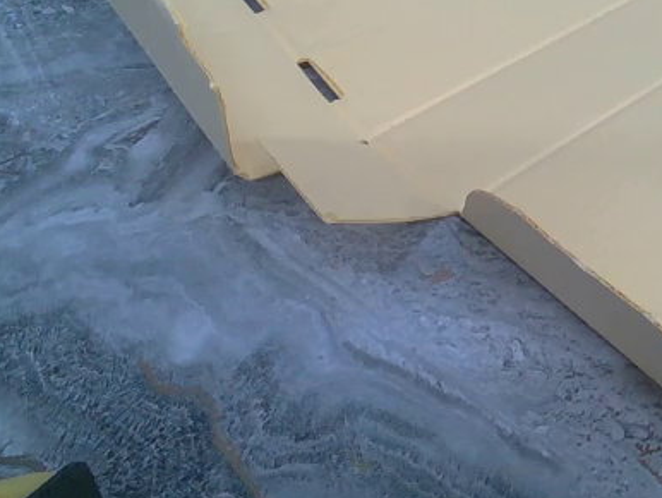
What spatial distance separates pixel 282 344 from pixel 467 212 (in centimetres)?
6.3

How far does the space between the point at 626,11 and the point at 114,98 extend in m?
0.191

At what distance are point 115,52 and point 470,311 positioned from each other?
164 millimetres

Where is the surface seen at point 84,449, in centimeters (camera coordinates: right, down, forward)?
(-5.6, 4.6, 16.2)

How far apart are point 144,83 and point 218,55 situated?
27mm

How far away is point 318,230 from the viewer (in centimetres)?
19.5

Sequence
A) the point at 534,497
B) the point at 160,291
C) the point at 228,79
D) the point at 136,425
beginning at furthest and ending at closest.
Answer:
the point at 228,79 > the point at 160,291 > the point at 136,425 > the point at 534,497

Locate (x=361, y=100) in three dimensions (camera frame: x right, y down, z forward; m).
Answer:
(0.011, -0.050, 0.227)

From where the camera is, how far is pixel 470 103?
0.222 m

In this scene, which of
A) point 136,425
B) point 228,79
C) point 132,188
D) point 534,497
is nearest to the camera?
point 534,497

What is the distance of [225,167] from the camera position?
8.41 inches

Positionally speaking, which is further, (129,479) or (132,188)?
(132,188)

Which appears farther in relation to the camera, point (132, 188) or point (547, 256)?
point (132, 188)

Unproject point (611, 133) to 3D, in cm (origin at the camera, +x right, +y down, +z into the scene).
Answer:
(9.1, -3.8, 20.9)

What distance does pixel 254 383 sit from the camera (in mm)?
168

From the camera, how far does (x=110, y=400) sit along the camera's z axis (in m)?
0.169

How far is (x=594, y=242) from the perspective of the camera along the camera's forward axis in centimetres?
18.3

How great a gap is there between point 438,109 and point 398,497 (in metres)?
0.128

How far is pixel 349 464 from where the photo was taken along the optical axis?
6.02 inches

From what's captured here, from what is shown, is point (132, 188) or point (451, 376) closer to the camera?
point (451, 376)

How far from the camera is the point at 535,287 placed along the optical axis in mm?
176

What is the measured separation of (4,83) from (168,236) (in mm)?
98

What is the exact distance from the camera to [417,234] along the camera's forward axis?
19.1cm
